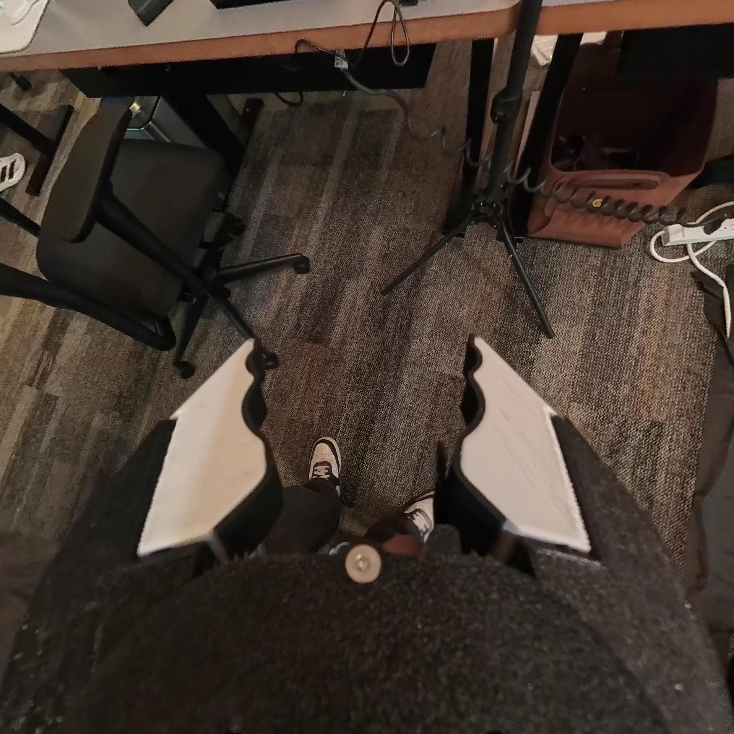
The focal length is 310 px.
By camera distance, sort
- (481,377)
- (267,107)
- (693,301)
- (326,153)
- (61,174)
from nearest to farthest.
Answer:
(481,377) < (61,174) < (693,301) < (326,153) < (267,107)

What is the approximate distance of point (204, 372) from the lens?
1.24 meters

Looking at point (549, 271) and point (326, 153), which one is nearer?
point (549, 271)

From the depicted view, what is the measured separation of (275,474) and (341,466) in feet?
3.35

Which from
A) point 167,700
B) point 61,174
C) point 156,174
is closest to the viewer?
point 167,700

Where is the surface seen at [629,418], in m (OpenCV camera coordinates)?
(0.737, 0.145, 0.866)

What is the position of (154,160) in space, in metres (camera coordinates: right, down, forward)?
(-0.538, -0.523, 0.779)

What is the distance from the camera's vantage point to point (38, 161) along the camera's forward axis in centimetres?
171.6

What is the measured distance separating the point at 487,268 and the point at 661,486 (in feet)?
2.56

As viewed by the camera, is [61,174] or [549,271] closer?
[61,174]

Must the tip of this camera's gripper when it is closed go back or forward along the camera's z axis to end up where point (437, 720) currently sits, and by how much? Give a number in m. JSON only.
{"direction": "back", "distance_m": 0.115}

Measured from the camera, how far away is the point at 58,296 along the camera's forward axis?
0.54 m

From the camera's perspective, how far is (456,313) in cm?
103.8

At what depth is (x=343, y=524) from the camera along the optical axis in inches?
39.54

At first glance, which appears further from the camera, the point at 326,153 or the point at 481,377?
the point at 326,153

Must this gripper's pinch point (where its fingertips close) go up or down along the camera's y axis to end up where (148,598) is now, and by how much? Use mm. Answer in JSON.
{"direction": "down", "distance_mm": 53}

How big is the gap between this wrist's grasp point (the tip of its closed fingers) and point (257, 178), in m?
1.53

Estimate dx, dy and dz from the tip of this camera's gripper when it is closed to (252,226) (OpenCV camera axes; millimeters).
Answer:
(-488, -587, 1163)

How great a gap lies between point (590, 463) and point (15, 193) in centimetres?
288.1

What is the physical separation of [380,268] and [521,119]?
28.49 inches

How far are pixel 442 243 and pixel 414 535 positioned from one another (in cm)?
81.5

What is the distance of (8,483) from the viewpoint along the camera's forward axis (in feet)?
4.57

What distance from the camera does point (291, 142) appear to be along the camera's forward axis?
4.407 ft

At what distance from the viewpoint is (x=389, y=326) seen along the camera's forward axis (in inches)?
42.81

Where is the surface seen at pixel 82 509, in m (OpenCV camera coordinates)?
(-1.173, 0.589, 1.269)

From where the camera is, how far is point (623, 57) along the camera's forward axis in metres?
0.45

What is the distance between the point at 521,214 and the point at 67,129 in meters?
2.49
